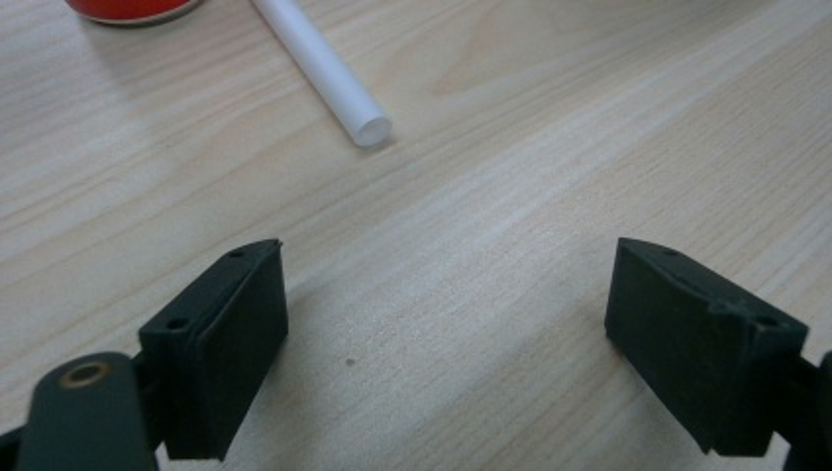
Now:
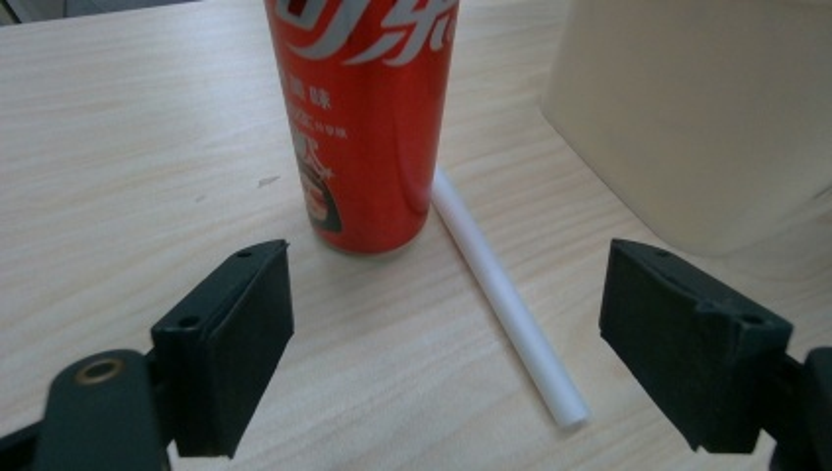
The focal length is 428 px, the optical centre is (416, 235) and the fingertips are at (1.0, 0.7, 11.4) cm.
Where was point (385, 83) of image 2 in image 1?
out of view
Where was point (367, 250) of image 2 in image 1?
[138, 14]
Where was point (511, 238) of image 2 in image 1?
out of view
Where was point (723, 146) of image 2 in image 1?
out of view
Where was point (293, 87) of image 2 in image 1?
out of view
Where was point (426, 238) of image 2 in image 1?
[219, 3]
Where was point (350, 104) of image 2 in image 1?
out of view
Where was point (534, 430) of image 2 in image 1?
[329, 156]
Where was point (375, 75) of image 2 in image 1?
out of view
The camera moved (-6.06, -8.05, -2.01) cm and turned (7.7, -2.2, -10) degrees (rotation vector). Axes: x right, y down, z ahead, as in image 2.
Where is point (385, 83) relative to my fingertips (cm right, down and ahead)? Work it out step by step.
Match in image 1: out of view, so can't triangulate
Depth by eye ≈ 12.0 cm
Right of the camera = (x − centre x) × depth ÷ focal length = (385 − 416) × 12.0 ÷ 428 = -0.9 cm
Down from the camera = (y − centre y) × depth ÷ focal length = (83 − 235) × 12.0 ÷ 428 = -4.3 cm
From the fingertips = (right, down, depth) − fingertips = (-0.9, -4.3, 12.0) − (1.0, 0.7, 11.4) = (-1.9, -5.0, 0.6) cm
Between the fingers? no
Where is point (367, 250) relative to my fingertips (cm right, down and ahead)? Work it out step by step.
Match in image 1: (138, 14)
Lens distortion: small
Corrected for the turn = (138, 14) rotated by (-7.7, 2.2, 10) degrees = (211, 47)
Shift in y = 47 − 250 = -203 px
Pixels from centre = 47 − 235 = -188 px
Depth = (focal length × move down − pixels from centre × move ahead) ÷ shift = (428 × (-8.05) − (-188) × (-2.01)) ÷ (-203) = (-3445.4 − 377.88) ÷ (-203) = -3823.28 ÷ (-203) = 18.8 cm
Right of the camera = (x − centre x) × depth ÷ focal length = (367 − 416) × 18.8 ÷ 428 = -2.2 cm
Down from the camera = (y − centre y) × depth ÷ focal length = (250 − 235) × 18.8 ÷ 428 = 0.7 cm
From the fingertips = (right, down, depth) − fingertips = (-2.2, 0.7, 18.8) − (1.0, 0.7, 11.4) = (-3.2, 0.0, 7.4) cm
Between the fingers? no
